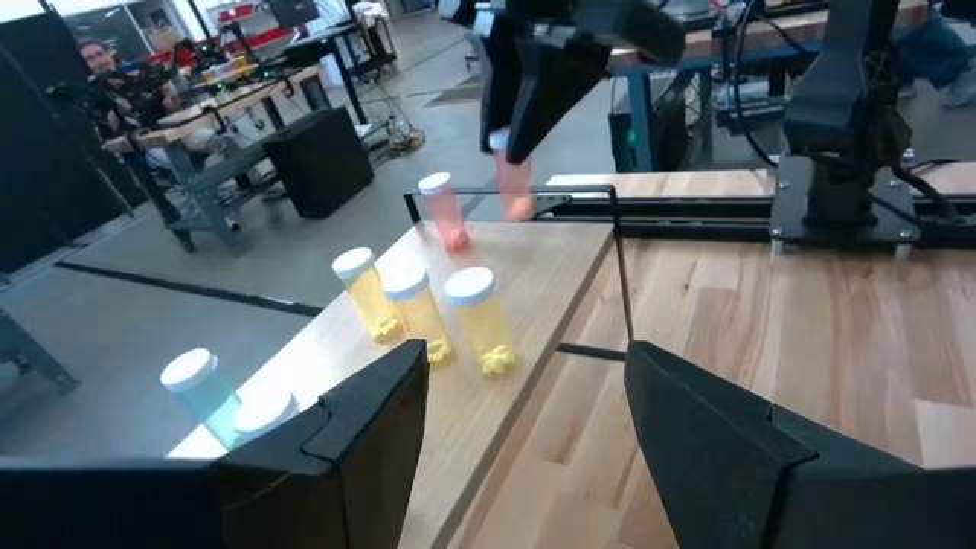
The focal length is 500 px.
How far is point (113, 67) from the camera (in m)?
3.322
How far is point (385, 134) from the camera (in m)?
4.102
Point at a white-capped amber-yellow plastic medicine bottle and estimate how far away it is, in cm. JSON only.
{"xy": [407, 284], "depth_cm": 27.3}
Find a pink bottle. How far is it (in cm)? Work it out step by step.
Pixel: (435, 188)
Opposite edges: (432, 174), (455, 252)
Size in pixels = √((455 − 432)² + (252 − 174)²) = 81 px
Physical size ≈ 6.6 cm
Distance = focal length × physical size ÷ size in pixels = 500 × 6.6 ÷ 81 = 40.7 cm
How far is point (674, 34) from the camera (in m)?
0.273
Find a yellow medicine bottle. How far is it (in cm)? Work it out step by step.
Pixel: (468, 288)
Opposite edges: (464, 330), (503, 312)
Size in pixels = √((503 − 464)² + (330 − 312)²) = 43 px
Physical size ≈ 2.3 cm
Distance = focal length × physical size ÷ size in pixels = 500 × 2.3 ÷ 43 = 26.7 cm
